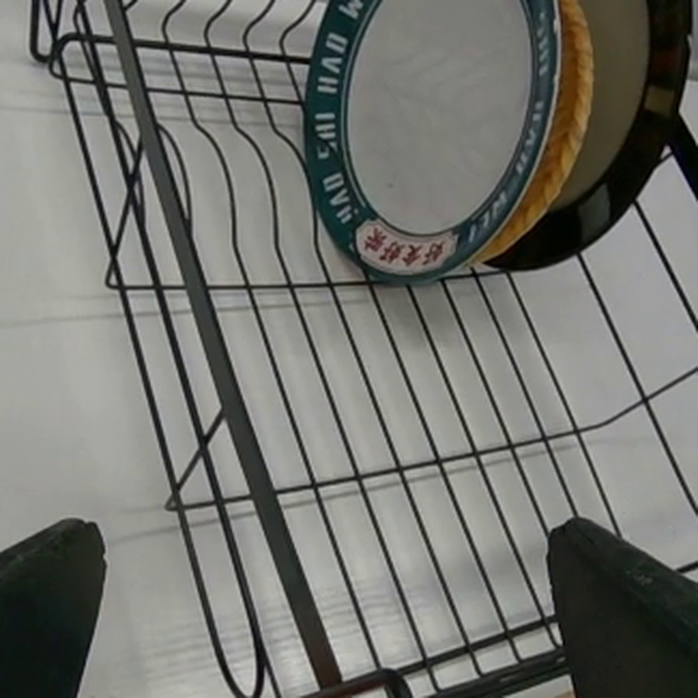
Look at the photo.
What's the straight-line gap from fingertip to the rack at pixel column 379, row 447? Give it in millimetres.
318 mm

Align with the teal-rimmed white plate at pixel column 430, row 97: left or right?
right

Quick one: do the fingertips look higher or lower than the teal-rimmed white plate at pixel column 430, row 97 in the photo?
lower

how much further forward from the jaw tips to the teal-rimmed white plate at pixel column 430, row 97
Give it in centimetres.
35.0 cm

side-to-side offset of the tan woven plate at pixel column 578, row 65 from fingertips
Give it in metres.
right by 0.118 m

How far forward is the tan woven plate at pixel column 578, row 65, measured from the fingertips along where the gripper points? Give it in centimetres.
32.7 cm

